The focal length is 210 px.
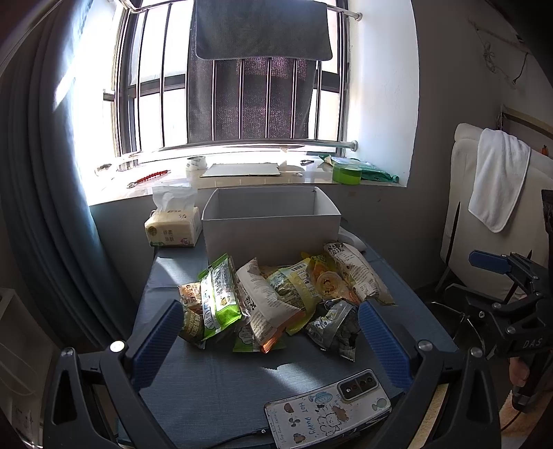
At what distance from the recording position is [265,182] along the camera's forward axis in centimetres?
62.5

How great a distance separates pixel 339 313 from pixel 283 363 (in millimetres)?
110

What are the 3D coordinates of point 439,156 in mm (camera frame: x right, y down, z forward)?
(723, -357, 659)

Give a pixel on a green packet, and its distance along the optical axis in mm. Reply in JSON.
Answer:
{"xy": [219, 297], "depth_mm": 312}

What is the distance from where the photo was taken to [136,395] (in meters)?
0.041

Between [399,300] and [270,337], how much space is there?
285 millimetres

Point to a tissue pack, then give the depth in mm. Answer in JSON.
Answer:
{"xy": [173, 230], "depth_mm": 493}

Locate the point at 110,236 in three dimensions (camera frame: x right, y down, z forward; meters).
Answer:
(-0.540, -0.009, 0.557)

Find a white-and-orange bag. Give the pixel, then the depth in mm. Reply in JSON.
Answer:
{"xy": [266, 307], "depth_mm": 287}

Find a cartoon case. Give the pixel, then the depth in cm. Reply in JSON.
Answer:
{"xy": [328, 411], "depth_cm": 19.5}

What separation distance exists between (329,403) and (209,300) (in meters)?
0.240

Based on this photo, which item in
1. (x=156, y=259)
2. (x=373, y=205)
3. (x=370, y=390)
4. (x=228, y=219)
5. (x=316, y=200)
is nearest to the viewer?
(x=370, y=390)

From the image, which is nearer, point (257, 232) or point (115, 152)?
point (257, 232)

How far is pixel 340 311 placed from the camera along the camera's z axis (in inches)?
11.20

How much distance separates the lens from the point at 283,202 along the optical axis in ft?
2.002

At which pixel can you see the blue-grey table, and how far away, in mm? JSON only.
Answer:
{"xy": [214, 387], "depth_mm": 232}

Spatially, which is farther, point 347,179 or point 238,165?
point 238,165

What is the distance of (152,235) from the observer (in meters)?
0.492

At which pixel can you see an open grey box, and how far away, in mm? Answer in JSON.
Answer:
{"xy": [271, 225], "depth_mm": 418}

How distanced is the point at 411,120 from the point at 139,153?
3.981 ft

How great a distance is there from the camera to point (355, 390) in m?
0.217

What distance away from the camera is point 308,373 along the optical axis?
0.844 feet

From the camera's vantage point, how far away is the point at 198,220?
0.562 metres
